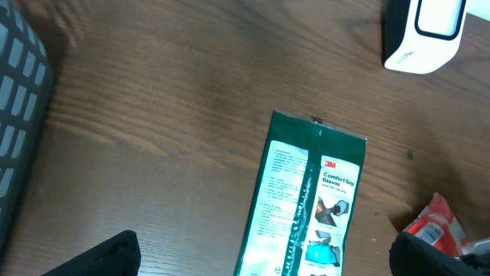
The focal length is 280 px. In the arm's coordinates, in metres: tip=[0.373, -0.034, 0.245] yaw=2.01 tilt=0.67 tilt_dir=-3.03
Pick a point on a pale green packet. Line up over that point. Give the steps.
Pale green packet: pixel (299, 219)
Spot straight below the gripper: (209, 209)
Error right in the image ~ 0.112 m
Error up in the image ~ -0.012 m
Image right, in the arm's axes = (cos(yaw), sin(yaw)) = (cos(2.01), sin(2.01)) = (-0.425, 0.905)
Image up, in the arm's axes = (-sin(yaw), cos(yaw)) = (-0.905, -0.425)
Move = error right * image right + error up * image up = 0.112 * (-0.425, 0.905) + (-0.012) * (-0.905, -0.425) = (-0.037, 0.106) m
New position = tip + move = (0.373, -0.034) + (-0.037, 0.106) = (0.336, 0.072) m
Length of the move = sqrt((-0.037)**2 + 0.106**2) = 0.112 m
Already lined up (within 0.02 m)? 0.112 >= 0.02, so no
